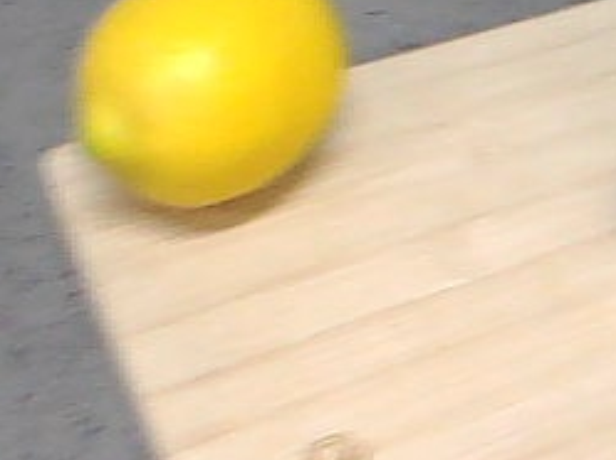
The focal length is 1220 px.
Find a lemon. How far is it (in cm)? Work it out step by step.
Location: (213, 68)
Endpoints: (77, 84), (340, 84)
Apparent size = 340 - 77 = 263 px
True size ≈ 7.2 cm
Distance = focal length * true size / apparent size = 1220 * 7.2 / 263 = 33.4 cm
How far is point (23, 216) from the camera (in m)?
0.382
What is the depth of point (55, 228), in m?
0.379
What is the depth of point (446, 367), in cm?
33.6
